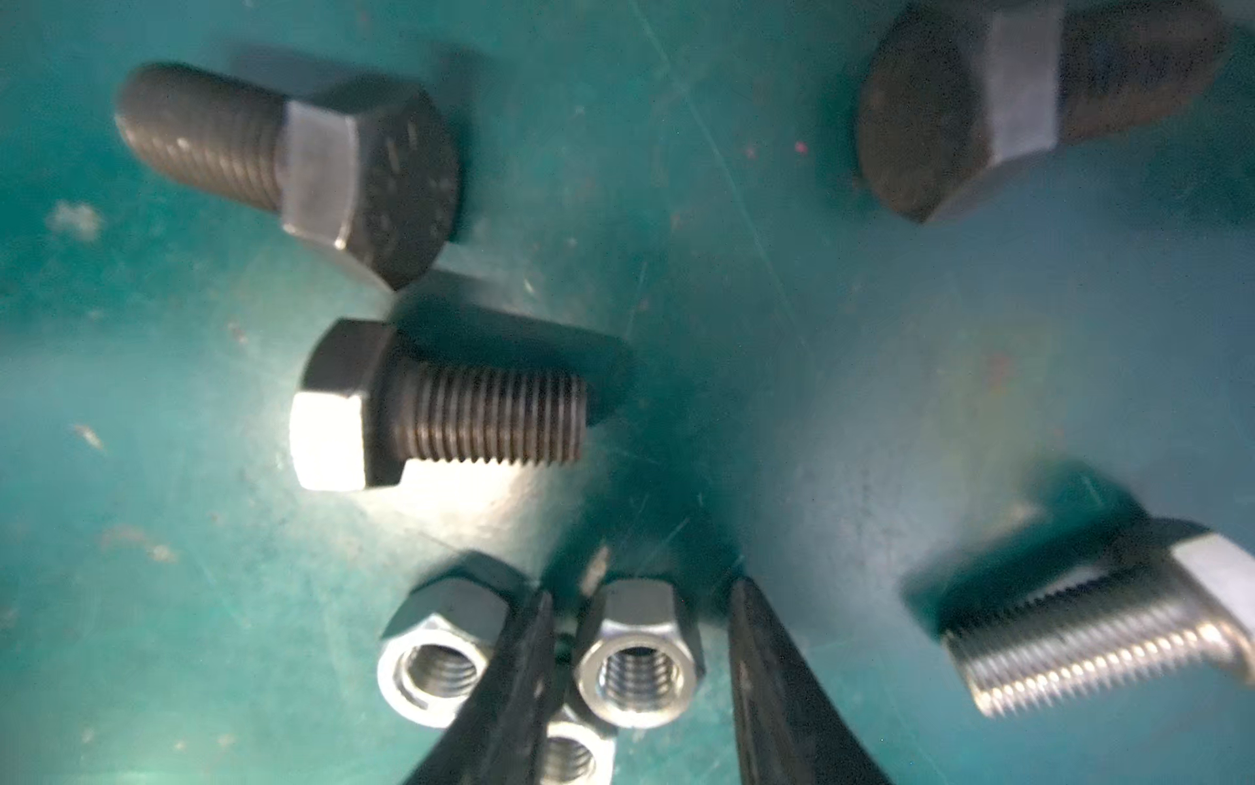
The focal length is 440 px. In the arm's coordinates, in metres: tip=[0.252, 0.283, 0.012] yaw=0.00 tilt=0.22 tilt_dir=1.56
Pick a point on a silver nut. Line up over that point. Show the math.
Silver nut: at (638, 670)
Going straight down, the gripper lands at: (647, 635)
Gap right in the picture ≈ -0.002 m
Gap up in the picture ≈ -0.003 m
Picture right, in the arm's axes = (cos(yaw), sin(yaw)) = (cos(0.00), sin(0.00)) = (1.000, 0.000)
Picture up, in the arm's axes = (-sin(yaw), cos(yaw)) = (0.000, 1.000)
Move = gap right × picture right + gap up × picture up = -0.002 × (1.000, 0.000) + (-0.003) × (0.000, 1.000) = (-0.002, -0.003) m
New position = tip + move = (0.252, 0.283) + (-0.002, -0.003) = (0.250, 0.280) m
Length of the move = √((-0.002)² + (-0.003)²) = 0.004 m
Already lined up (within 0.02 m)? 0.004 < 0.02, so yes
